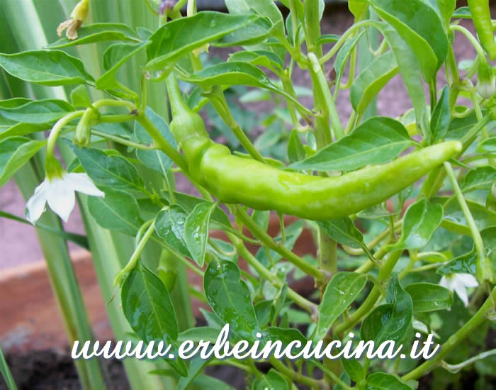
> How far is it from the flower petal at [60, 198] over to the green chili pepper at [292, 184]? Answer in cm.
Estimated: 7.2 cm.
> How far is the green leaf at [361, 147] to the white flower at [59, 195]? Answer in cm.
The distance is about 9.4 cm.
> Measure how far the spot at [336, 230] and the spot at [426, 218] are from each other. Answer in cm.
Close to 5.4 cm.
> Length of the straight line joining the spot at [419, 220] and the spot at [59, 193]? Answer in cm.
That's roughly 10.9 cm.
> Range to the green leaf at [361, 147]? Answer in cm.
Its depth is about 21.6 cm.
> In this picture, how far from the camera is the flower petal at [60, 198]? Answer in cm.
It's roughly 23.6 cm from the lens.
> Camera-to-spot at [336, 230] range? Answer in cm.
Looks like 26.7 cm.
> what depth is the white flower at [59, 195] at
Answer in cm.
About 23.6 cm.
